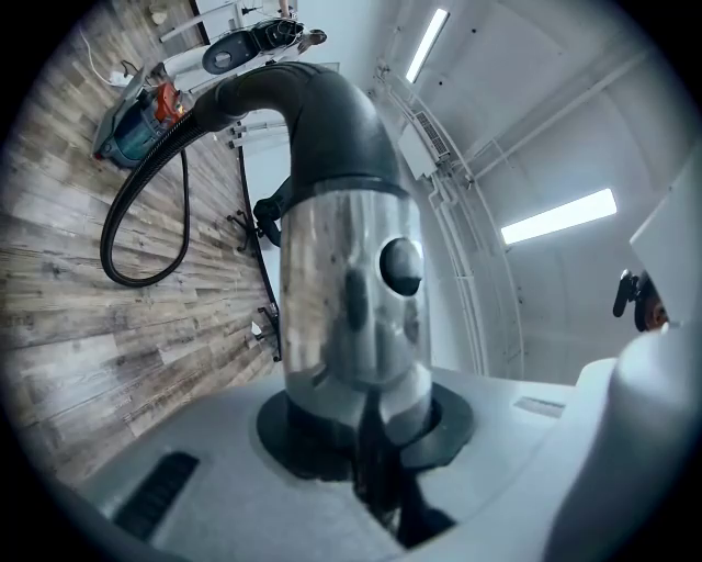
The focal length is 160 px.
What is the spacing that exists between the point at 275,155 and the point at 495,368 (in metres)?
5.66

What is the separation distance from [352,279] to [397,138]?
13.296ft

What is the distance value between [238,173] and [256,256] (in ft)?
4.16

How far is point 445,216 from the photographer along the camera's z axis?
2235mm

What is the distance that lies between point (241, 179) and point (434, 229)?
10.758 ft

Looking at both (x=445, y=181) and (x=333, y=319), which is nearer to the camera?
(x=333, y=319)

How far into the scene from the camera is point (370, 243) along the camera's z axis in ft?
0.20

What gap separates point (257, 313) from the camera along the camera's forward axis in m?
1.79

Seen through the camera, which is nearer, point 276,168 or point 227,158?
point 227,158

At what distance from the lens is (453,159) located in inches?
75.82

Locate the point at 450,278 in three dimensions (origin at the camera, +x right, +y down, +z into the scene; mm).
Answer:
(1689, -1, 2716)

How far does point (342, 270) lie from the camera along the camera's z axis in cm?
6.1

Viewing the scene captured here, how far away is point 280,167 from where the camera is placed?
7.948ft

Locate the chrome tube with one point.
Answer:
(352, 295)

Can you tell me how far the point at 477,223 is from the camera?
7.075 feet

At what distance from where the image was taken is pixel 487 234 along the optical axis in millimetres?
2139

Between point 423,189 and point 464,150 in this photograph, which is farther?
point 423,189

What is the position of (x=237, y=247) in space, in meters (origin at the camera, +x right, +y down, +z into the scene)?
(-1.349, -0.355, 1.664)

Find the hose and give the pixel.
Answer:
(137, 226)
